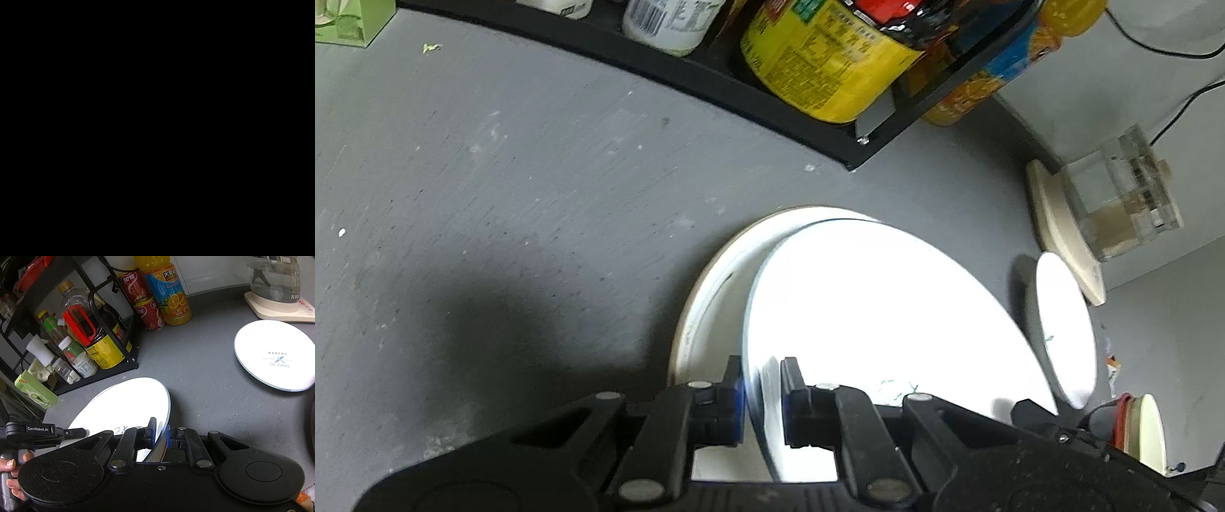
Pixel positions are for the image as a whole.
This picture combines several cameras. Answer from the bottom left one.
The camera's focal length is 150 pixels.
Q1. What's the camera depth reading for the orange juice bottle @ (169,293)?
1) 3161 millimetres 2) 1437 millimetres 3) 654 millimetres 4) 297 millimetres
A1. 4)

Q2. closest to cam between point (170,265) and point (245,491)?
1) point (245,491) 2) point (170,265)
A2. 1)

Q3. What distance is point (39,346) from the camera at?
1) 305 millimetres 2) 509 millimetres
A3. 1)

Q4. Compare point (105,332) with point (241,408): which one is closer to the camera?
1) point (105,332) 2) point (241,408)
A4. 2)

